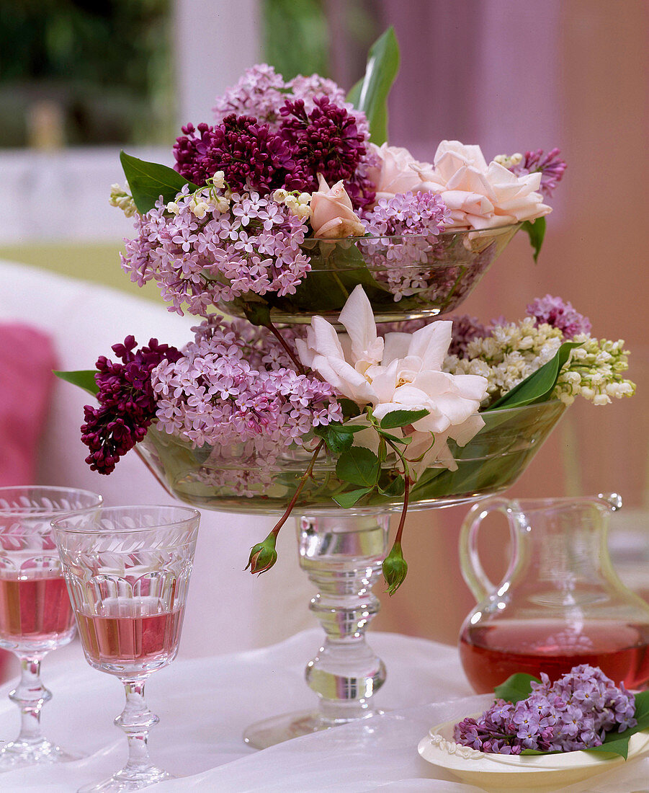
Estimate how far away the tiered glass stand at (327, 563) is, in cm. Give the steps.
Endpoints: (134, 447), (540, 447)
Physical size: about 22.7 cm
Size in pixels = 540 - 134 = 406 px
Focal length: about 3170 px
Depth = focal length * physical size / size in pixels = 3170 * 22.7 / 406 = 177.2 cm
